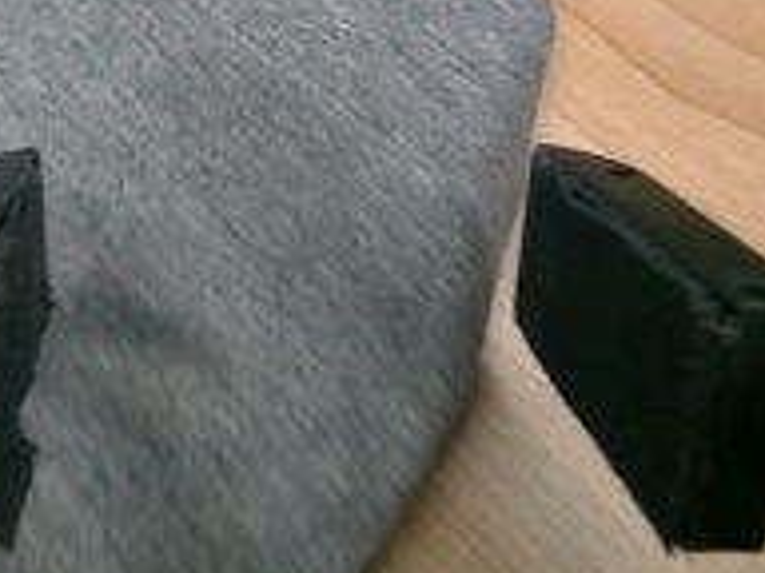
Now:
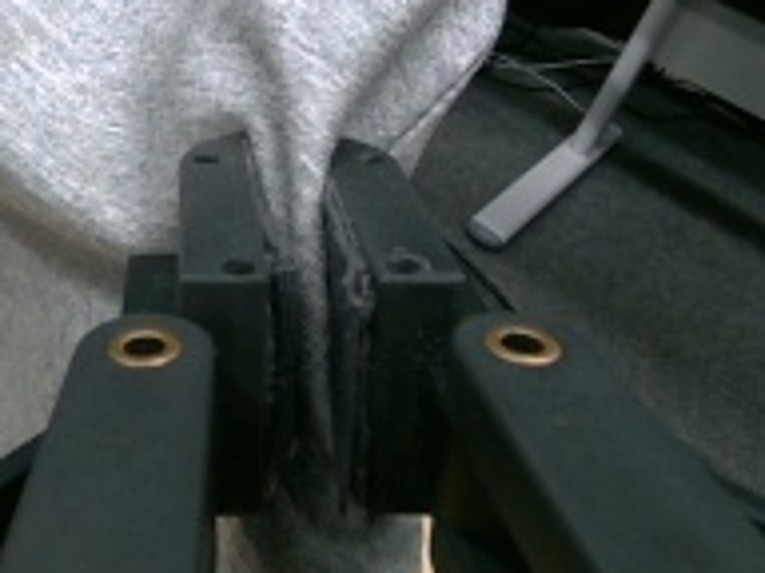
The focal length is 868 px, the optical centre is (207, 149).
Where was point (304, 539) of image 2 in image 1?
moved
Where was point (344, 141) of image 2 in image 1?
moved
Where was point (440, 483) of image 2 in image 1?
on the gripper
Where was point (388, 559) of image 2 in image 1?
moved
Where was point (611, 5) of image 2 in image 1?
out of view
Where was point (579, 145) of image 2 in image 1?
out of view
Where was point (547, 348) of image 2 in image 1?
on the gripper
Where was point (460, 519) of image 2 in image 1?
on the gripper
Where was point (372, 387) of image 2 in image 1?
on the gripper
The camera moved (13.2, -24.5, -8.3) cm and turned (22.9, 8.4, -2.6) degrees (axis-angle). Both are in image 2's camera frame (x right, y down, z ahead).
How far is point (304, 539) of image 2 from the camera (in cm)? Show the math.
In image 1: it moved, so can't triangulate
Estimated depth ≈ 9.2 cm
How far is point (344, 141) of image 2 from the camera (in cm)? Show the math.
In image 1: it moved, so can't triangulate
Estimated depth ≈ 11.3 cm
